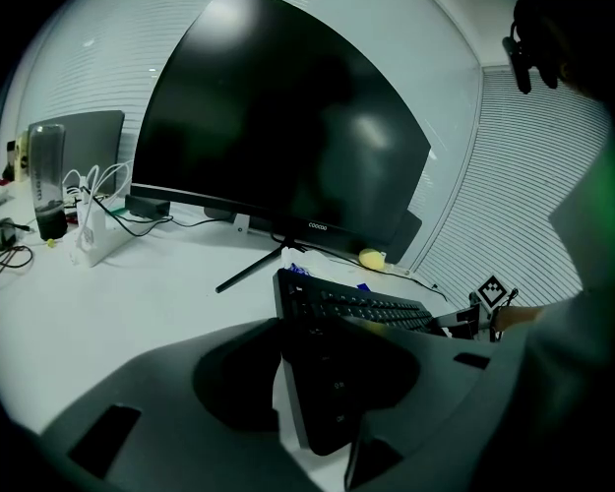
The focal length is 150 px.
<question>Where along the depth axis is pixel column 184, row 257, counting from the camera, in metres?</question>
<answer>roughly 0.21 metres</answer>
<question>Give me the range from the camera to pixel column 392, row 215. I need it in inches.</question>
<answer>roughly 15 inches</answer>
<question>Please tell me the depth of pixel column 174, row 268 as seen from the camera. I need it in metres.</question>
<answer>roughly 0.19 metres</answer>
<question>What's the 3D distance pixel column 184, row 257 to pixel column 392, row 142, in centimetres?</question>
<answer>roughly 48 centimetres</answer>
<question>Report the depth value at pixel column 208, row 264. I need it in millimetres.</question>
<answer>roughly 229 millimetres</answer>
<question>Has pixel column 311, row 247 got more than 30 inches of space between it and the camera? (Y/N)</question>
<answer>N</answer>
